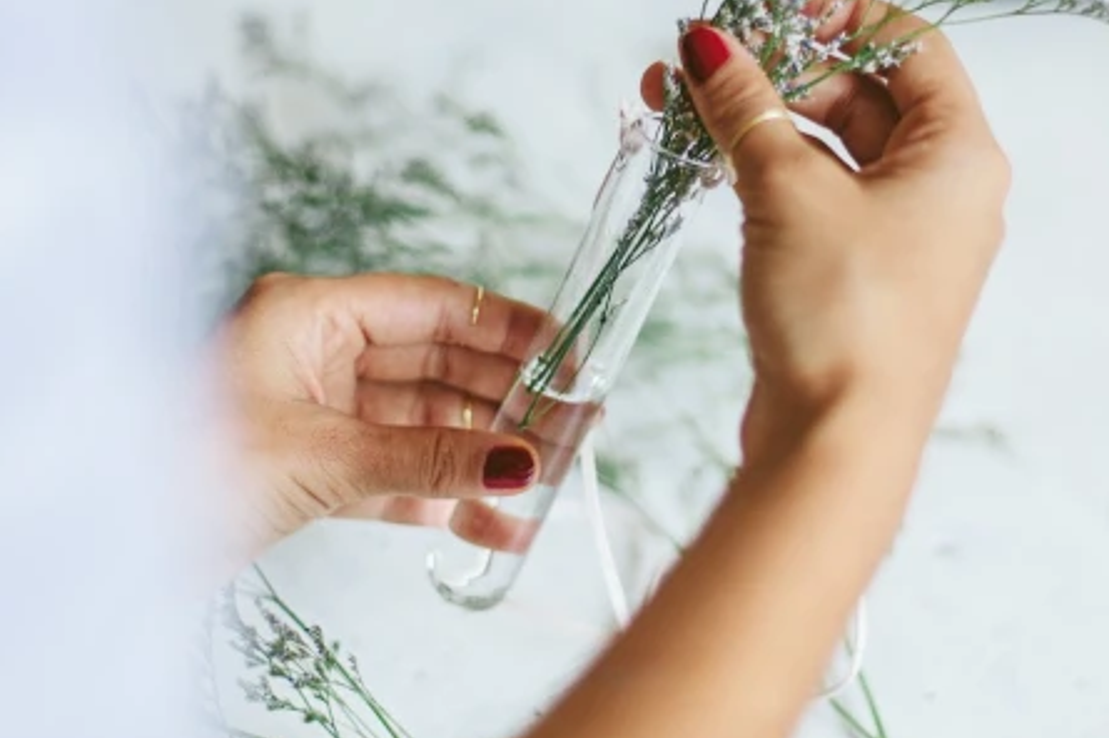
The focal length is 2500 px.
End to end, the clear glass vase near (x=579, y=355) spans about 5.6 in.
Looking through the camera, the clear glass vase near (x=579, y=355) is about 26.8 in away.
